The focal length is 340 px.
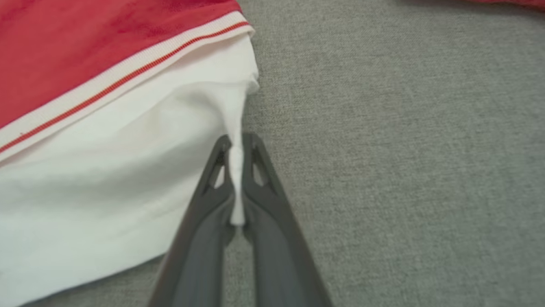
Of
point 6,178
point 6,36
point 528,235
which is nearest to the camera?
point 6,178

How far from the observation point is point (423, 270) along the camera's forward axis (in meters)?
0.130

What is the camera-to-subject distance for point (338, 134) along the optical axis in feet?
0.493

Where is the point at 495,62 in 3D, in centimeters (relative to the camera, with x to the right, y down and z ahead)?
(10.8, -4.5, 17.6)

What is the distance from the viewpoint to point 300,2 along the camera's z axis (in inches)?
7.60

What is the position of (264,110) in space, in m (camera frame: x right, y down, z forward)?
(-0.004, -0.019, 0.153)

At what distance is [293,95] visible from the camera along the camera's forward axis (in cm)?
15.8

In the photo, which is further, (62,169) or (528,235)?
(528,235)

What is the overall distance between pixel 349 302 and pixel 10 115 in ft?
0.514

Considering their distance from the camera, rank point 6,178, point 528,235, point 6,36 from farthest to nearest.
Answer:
1. point 6,36
2. point 528,235
3. point 6,178

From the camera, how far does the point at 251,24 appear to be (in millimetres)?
182

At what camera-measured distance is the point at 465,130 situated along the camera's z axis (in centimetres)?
15.6

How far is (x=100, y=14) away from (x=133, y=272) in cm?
13.0

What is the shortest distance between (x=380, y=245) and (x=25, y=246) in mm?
127

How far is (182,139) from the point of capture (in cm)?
11.1

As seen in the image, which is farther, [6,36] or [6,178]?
[6,36]

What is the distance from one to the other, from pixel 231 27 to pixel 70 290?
12.9cm

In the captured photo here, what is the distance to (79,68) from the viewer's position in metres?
0.151

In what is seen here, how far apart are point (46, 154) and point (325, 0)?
0.167 meters

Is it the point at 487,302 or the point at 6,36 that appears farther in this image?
the point at 6,36

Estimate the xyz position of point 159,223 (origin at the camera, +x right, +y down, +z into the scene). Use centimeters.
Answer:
(-4.0, 2.5, 11.9)

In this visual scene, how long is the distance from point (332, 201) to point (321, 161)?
17mm

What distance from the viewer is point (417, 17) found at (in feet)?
0.623
